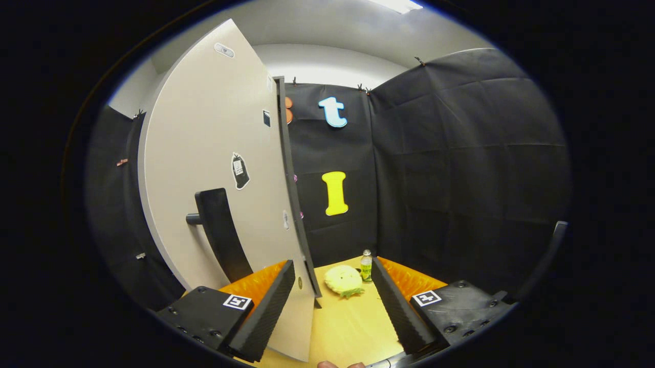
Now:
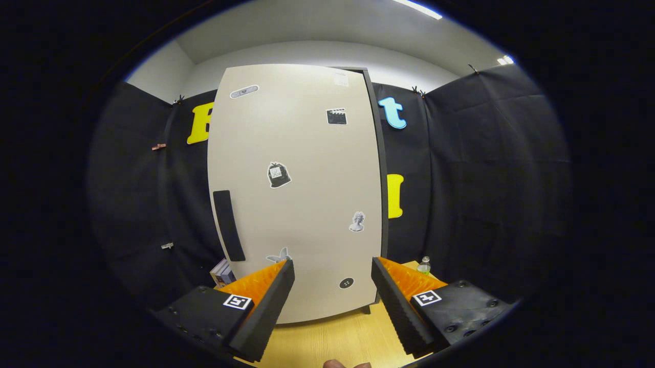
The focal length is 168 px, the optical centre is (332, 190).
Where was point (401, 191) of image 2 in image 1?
[344, 187]
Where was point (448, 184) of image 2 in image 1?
[392, 178]
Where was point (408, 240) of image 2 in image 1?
[359, 235]
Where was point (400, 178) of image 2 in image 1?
[342, 174]
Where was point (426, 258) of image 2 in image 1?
[366, 252]
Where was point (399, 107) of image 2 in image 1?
[340, 106]
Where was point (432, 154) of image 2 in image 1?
[375, 149]
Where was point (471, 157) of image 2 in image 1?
[413, 149]
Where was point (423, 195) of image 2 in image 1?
[369, 190]
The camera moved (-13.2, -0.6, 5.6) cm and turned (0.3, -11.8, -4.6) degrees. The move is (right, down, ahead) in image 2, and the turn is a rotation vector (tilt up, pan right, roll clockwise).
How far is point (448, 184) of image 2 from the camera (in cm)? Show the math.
Same point in image 1: (392, 178)
Lens distortion: too large to triangulate
Depth: about 87.9 cm
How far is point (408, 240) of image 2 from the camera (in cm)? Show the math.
Same point in image 1: (359, 235)
Lens distortion: too large to triangulate
Depth: about 101.4 cm
